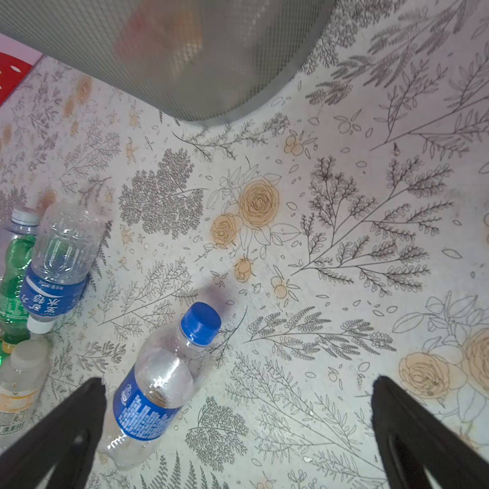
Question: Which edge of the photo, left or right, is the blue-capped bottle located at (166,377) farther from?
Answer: right

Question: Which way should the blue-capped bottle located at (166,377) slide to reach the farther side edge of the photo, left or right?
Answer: right

